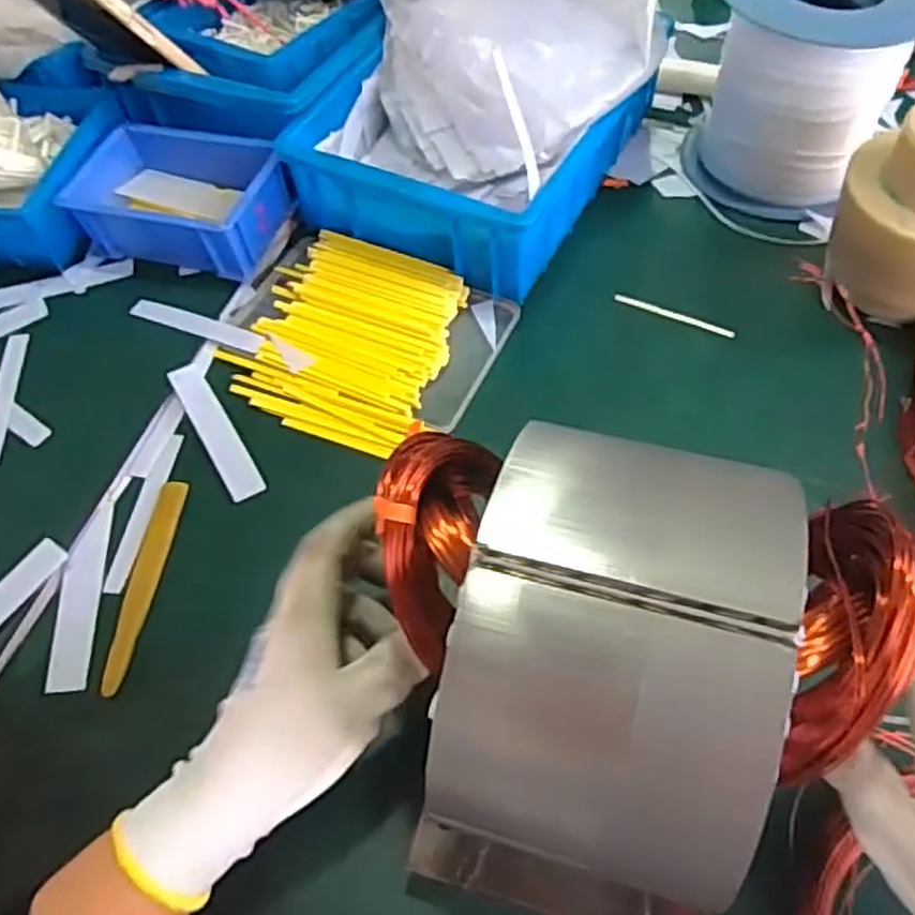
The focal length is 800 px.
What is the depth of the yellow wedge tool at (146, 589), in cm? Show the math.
Edges: (179, 482), (102, 697)
Actual size across the view ≈ 13.2 cm
Size in pixels = √((179 − 102)² + (697 − 482)²) = 228 px
Depth = focal length × actual size / size in pixels = 800 × 13.2 / 228 = 46.3 cm
